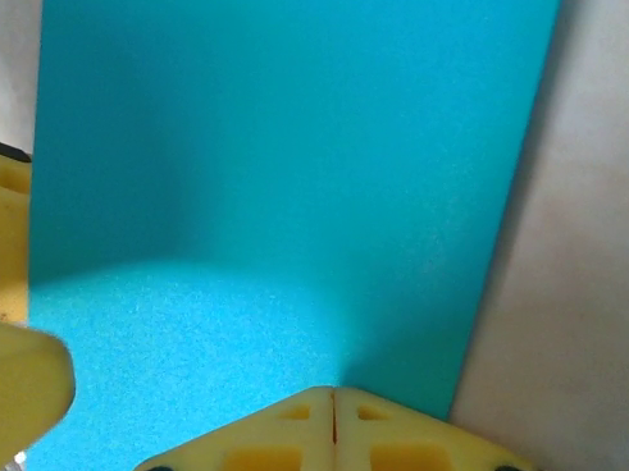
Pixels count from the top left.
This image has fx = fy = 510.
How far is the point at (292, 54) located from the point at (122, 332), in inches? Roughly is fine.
3 in
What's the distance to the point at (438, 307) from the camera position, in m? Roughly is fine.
0.08 m
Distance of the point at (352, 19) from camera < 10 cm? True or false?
true
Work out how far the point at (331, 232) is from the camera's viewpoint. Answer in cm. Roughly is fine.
8 cm
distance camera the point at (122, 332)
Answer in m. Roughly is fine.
0.11 m
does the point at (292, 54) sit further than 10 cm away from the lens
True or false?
false
